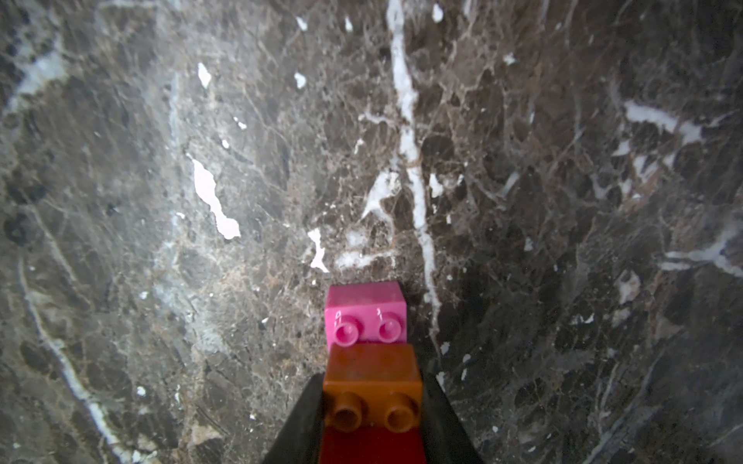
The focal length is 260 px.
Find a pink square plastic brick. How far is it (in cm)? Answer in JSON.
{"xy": [365, 308], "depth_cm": 9.8}
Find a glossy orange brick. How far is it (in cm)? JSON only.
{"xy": [372, 385], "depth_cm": 8.2}
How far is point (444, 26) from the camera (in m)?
0.094
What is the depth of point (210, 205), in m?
0.105
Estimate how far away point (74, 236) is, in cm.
10.4
